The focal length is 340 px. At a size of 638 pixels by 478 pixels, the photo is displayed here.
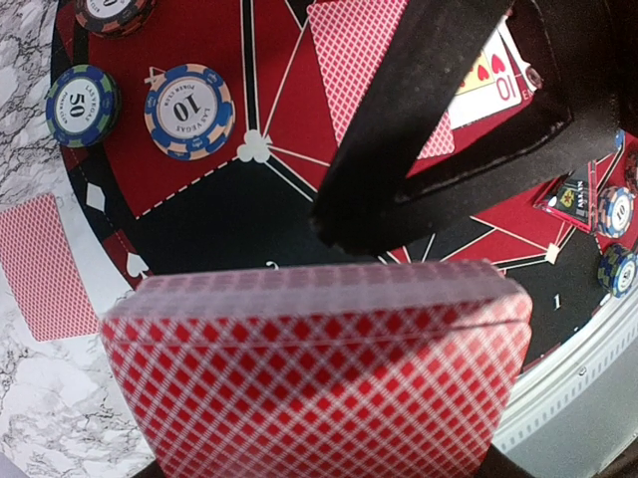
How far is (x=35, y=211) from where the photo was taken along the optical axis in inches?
5.58

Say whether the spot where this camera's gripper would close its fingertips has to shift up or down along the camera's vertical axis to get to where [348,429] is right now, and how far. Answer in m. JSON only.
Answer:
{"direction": "up", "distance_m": 0.025}

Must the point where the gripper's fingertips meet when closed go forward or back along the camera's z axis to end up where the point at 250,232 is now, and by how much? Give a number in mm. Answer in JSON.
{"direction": "forward", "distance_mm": 72}

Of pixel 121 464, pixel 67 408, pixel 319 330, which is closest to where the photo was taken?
pixel 319 330

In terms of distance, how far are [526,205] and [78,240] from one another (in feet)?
0.88

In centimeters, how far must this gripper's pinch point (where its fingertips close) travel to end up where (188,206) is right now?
11.8

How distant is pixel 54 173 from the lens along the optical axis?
13.9cm

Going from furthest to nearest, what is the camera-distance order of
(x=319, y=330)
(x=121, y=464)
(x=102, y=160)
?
(x=121, y=464), (x=102, y=160), (x=319, y=330)

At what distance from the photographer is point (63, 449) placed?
195 mm

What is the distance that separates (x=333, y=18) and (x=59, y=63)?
0.477 feet

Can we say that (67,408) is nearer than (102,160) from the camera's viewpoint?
No

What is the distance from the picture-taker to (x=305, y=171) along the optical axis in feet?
0.53

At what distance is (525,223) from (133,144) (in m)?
0.23

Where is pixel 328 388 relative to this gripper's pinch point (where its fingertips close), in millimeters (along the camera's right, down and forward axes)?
(-1, -34, -50)

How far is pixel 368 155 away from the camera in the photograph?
0.05m

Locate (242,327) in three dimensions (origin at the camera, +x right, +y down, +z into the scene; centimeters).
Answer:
(-1.0, 1.0, 4.0)

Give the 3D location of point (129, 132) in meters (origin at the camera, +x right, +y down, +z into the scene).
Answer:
(-0.096, -0.055, 0.140)

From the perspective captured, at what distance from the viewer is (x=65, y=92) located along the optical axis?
0.377 feet

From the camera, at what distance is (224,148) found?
151 millimetres

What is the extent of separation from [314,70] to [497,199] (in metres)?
0.12

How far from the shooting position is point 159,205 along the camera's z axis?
0.503 feet

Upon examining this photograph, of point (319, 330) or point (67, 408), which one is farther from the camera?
point (67, 408)

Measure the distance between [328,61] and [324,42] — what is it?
10 mm

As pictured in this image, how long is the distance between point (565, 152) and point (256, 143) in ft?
0.42

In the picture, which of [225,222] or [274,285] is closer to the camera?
[274,285]

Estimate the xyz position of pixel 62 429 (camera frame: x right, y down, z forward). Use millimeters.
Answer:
(-215, 150, 188)

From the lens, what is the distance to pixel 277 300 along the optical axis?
0.142 feet
